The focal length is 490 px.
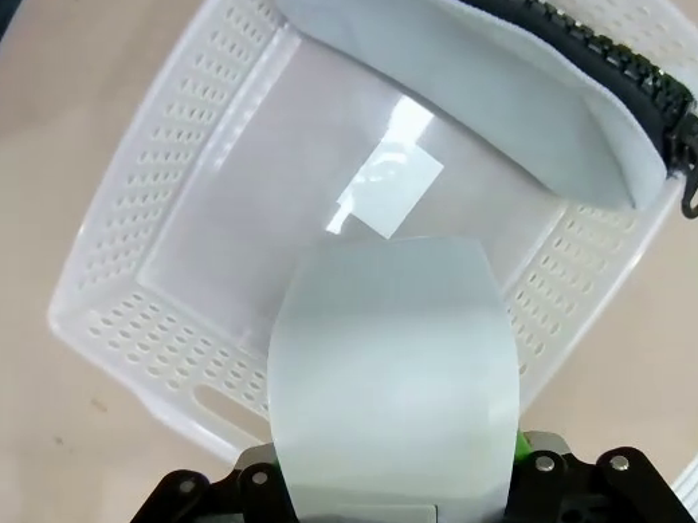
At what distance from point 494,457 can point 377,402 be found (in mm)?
26

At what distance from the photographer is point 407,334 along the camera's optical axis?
8.5cm

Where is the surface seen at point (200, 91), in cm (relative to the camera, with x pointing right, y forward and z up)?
(-6.9, 21.0, 7.9)

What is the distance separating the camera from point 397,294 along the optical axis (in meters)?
0.10

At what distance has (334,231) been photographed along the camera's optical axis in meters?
0.27

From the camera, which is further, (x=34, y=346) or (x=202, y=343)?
(x=34, y=346)

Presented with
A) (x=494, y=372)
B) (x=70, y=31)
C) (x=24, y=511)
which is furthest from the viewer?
(x=24, y=511)

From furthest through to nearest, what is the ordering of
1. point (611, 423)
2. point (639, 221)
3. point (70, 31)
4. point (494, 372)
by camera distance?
point (611, 423), point (70, 31), point (639, 221), point (494, 372)

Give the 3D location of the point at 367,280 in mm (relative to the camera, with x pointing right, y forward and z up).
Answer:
(4, 102, -4)

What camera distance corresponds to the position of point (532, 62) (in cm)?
15.9

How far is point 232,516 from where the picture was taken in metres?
0.09

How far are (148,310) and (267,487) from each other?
0.626 feet

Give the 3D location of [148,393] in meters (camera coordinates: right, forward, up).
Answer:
(-0.095, 0.210, -0.062)

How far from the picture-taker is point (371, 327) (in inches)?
3.41

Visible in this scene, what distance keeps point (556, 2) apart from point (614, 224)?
0.395 ft

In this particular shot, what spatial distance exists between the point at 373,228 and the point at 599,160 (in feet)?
0.41

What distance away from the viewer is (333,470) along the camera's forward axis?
8.7cm

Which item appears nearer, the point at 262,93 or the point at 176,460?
the point at 262,93

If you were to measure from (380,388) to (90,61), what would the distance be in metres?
0.27

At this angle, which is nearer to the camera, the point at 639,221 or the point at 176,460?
the point at 639,221

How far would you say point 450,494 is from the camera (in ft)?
0.29

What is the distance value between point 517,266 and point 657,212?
9.5cm

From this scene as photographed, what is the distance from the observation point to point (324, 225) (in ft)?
0.88
